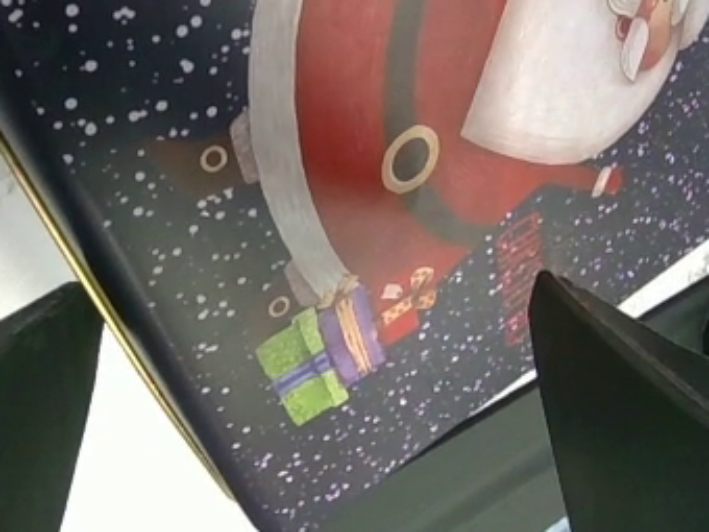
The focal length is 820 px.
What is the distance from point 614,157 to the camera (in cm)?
17.8

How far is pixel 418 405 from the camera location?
0.587ft

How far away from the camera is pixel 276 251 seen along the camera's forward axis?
0.443ft

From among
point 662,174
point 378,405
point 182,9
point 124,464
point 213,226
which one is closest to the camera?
point 182,9

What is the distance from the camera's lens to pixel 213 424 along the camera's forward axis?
146 mm

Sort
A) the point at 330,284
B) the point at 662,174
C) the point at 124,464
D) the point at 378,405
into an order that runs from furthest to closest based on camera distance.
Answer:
1. the point at 124,464
2. the point at 662,174
3. the point at 378,405
4. the point at 330,284

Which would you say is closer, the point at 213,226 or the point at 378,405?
the point at 213,226

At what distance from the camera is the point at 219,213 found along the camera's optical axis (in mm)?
125

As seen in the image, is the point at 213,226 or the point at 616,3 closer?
the point at 213,226

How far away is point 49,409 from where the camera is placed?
0.120 meters

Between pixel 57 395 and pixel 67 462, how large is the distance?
0.043 ft

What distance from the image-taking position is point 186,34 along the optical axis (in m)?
0.103

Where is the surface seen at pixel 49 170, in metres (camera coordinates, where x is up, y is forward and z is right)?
(0.013, 0.105, -0.040)

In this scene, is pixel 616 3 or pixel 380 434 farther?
pixel 380 434

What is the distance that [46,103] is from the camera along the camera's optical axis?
0.098 m

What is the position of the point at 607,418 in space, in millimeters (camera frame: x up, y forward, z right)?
(-20, 111, 33)

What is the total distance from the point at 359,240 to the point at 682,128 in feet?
0.297

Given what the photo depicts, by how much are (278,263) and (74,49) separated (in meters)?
0.053

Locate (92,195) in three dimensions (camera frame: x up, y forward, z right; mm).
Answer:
(10, 110, -36)

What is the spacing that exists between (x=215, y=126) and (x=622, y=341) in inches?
2.45

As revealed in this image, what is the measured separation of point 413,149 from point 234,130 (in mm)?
37

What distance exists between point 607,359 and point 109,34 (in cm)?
7.6

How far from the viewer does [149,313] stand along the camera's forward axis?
12.6 centimetres
